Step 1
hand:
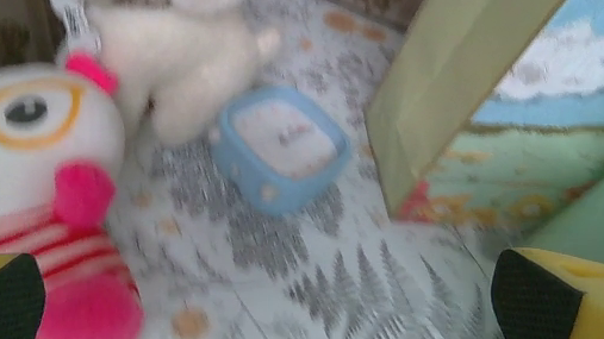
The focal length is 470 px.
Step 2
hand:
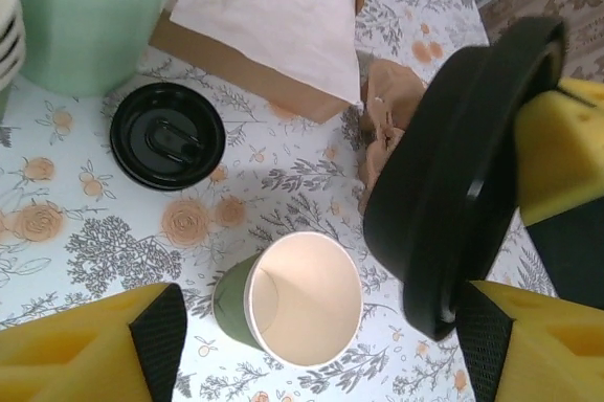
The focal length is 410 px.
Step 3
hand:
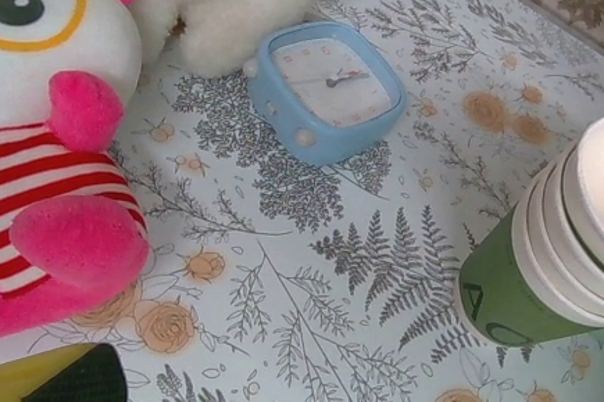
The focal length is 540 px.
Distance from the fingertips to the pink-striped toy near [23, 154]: 22 cm.
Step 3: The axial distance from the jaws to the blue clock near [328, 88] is 28 cm.
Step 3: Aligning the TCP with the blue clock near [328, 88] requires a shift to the left.
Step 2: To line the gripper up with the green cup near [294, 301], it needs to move 2 cm left.
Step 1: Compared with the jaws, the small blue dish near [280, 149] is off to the right.
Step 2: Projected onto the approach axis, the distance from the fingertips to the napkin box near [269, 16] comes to 37 cm.
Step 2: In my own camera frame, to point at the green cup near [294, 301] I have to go down.
